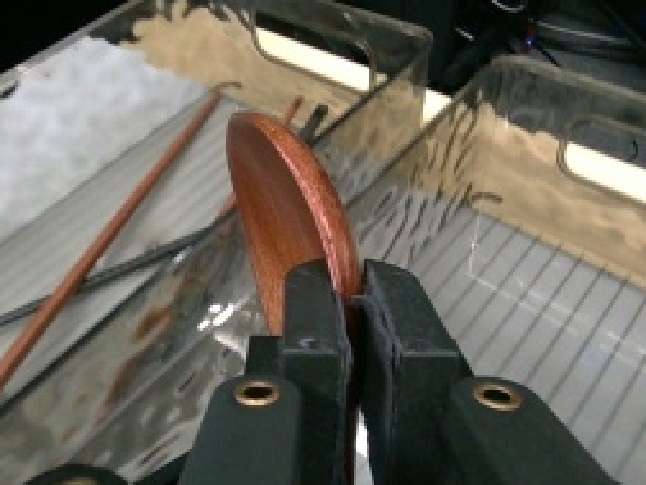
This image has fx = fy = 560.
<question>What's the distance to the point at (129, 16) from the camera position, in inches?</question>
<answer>11.5 inches</answer>
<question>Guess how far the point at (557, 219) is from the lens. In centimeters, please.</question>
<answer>26.0 centimeters</answer>
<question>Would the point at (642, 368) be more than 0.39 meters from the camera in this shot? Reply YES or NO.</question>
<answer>NO</answer>
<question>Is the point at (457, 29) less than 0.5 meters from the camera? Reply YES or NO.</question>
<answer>NO</answer>
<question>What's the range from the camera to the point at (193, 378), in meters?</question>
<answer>0.164 meters</answer>
